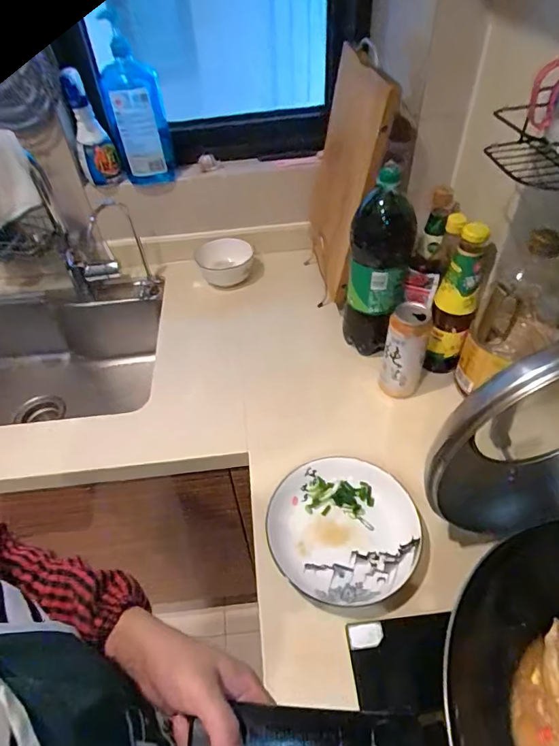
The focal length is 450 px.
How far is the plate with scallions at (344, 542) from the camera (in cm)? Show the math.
Edges: (266, 532), (423, 532)
Real span ~ 21.5 cm
Apparent span = 423 - 266 = 157 px
Distance from the camera = focal length * real span / apparent span = 450 * 21.5 / 157 = 61.6 cm
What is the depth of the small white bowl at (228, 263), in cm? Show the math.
Edges: (194, 260), (254, 260)
Real span ~ 13.2 cm
Apparent span = 254 - 194 = 60 px
Distance from the camera = focal length * real span / apparent span = 450 * 13.2 / 60 = 99.0 cm
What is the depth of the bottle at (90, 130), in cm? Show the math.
Edges: (64, 68), (108, 186)
Real span ~ 23.3 cm
Apparent span = sqrt((108 - 64)**2 + (186 - 68)**2) = 126 px
Distance from the camera = focal length * real span / apparent span = 450 * 23.3 / 126 = 83.2 cm
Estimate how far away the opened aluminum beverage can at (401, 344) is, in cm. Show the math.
Edges: (415, 302), (394, 398)
Real span ~ 16.0 cm
Apparent span = sqrt((415 - 394)**2 + (398 - 302)**2) = 98 px
Distance from the camera = focal length * real span / apparent span = 450 * 16.0 / 98 = 73.5 cm
